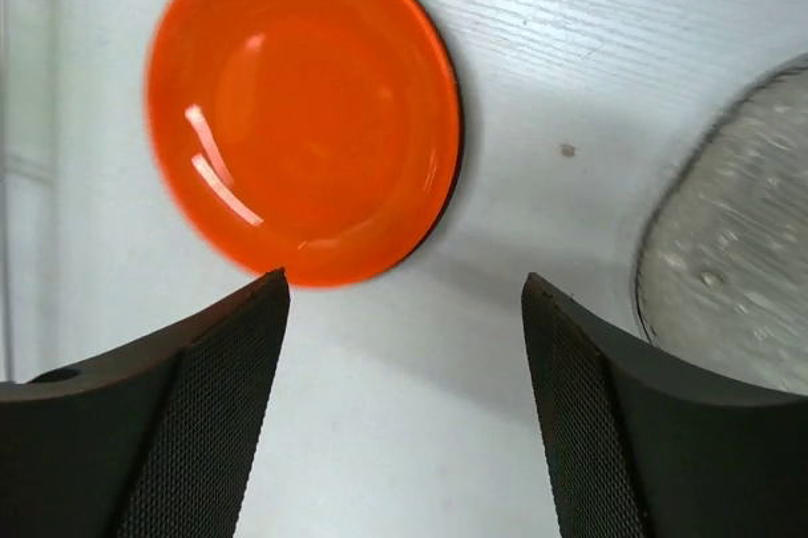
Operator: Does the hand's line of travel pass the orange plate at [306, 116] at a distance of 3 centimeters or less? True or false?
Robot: False
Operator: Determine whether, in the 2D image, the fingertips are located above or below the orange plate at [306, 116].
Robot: Below
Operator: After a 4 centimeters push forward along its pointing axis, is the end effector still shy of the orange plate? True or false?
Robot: True
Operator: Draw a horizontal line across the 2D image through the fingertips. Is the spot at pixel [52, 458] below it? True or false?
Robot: True
